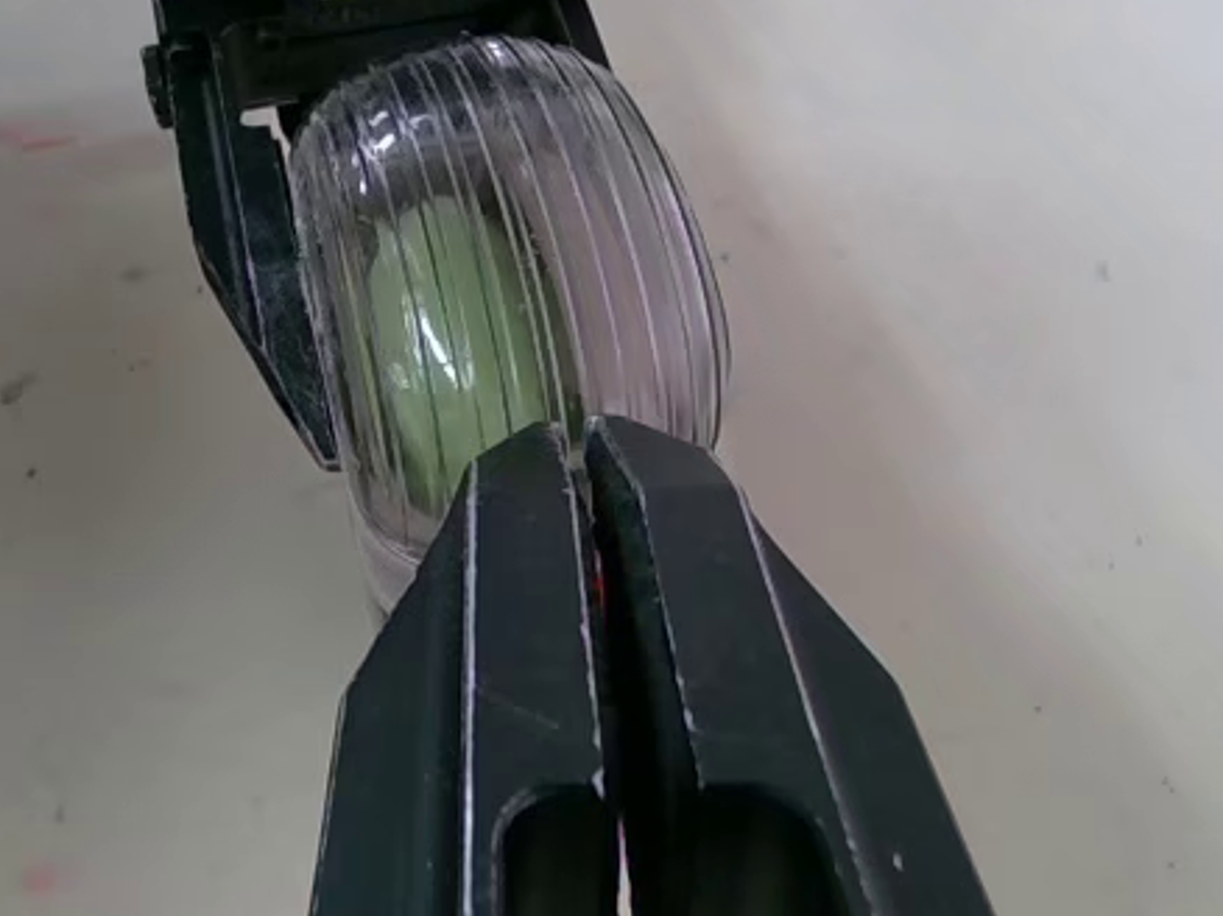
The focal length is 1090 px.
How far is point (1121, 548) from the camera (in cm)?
21.4
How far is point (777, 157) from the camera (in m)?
0.280
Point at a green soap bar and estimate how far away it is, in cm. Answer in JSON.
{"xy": [459, 378], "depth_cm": 11.8}
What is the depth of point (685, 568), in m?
0.071
